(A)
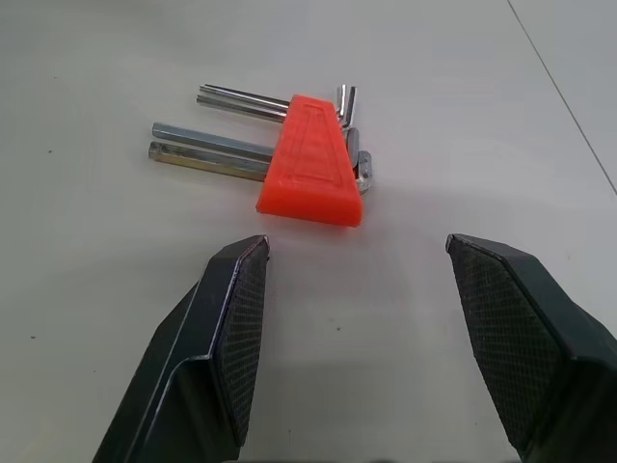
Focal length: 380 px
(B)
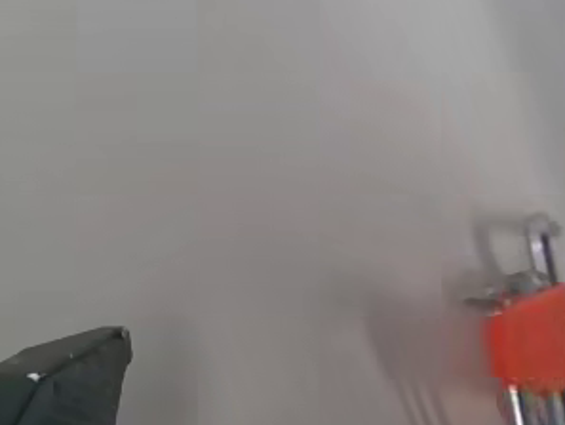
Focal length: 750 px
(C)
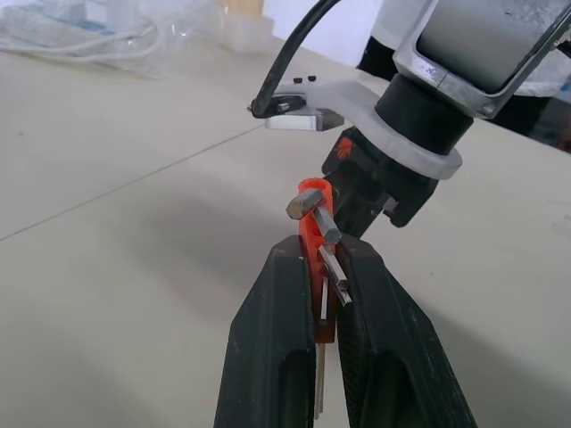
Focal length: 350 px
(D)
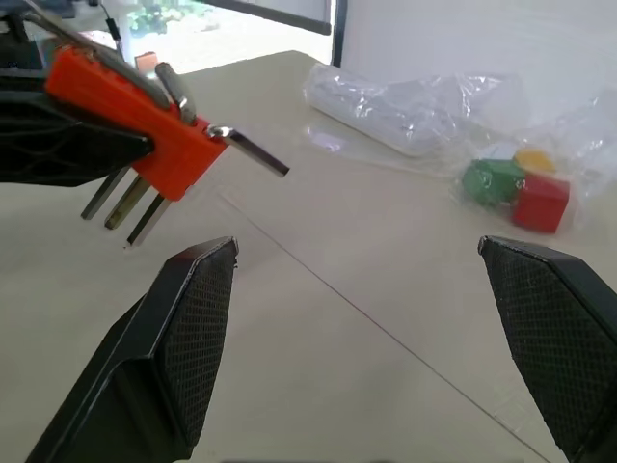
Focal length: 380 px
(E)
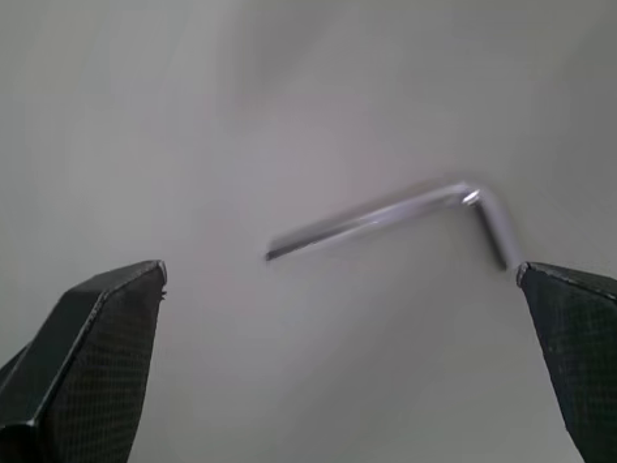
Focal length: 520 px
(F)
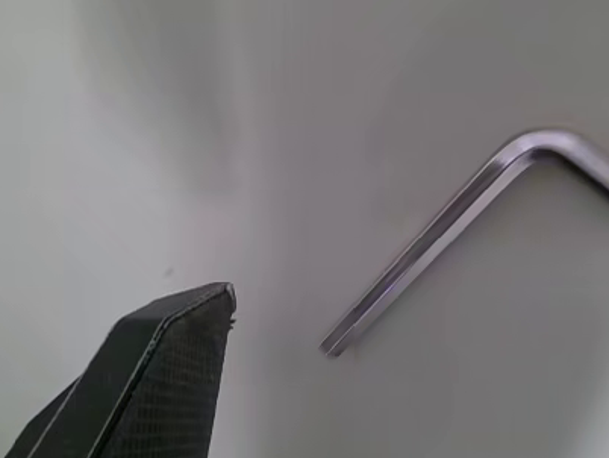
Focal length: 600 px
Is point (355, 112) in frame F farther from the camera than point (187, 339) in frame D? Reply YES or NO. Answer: YES.
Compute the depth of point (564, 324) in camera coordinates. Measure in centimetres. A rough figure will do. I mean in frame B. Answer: 18 centimeters.
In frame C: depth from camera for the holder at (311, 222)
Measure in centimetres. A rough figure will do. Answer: 9 centimeters.
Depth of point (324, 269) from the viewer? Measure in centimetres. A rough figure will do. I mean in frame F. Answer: 14 centimeters.
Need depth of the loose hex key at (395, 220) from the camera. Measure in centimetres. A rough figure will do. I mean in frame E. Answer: 15 centimeters.
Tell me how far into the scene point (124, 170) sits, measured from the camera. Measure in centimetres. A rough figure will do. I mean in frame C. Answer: 29 centimeters.
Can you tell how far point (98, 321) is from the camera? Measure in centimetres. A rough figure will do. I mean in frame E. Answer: 7 centimeters.
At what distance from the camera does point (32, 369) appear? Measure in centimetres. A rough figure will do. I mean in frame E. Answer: 6 centimeters.
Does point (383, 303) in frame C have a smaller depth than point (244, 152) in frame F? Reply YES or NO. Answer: YES.
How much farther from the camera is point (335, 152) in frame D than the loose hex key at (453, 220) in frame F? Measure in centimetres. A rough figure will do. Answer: 35 centimeters.
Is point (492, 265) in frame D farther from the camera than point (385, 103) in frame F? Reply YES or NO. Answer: NO.
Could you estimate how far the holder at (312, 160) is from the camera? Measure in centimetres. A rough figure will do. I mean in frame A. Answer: 11 centimeters.
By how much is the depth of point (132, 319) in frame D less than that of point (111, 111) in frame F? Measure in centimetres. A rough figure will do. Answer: 8 centimeters.
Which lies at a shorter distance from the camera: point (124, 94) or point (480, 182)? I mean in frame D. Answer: Point (124, 94).
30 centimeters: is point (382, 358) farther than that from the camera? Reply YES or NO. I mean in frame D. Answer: NO.
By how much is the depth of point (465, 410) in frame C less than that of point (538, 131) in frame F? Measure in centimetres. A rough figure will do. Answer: 6 centimeters.
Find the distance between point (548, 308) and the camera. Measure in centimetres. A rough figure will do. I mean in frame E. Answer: 10 centimeters.
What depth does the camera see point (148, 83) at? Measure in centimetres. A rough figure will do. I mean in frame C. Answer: 44 centimeters.
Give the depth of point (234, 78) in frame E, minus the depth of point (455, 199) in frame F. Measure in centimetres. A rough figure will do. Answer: 3 centimeters.
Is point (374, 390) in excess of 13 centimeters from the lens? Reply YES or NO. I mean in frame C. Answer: NO.
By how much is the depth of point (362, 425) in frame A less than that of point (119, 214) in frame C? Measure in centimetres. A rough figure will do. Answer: 16 centimeters.
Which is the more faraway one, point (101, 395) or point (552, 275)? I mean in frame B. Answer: Point (552, 275).
